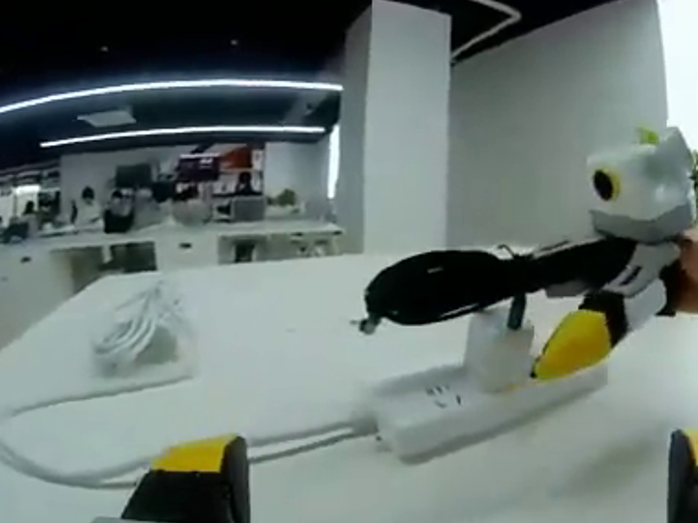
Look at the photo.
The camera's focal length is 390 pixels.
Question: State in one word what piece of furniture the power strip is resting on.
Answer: Table

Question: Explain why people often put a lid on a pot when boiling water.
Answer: A lid traps heat and steam, so the water boils faster.

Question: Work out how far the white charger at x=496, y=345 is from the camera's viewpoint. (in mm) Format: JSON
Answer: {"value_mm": 233}

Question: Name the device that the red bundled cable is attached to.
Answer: The bundled cable is black, not red.

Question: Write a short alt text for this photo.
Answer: A gripper with yellow tips holds a bundled cable beside a plugged-in adapter in a bright office.

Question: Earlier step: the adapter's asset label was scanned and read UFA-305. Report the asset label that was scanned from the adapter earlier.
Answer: The scanned asset label was UFA-305.

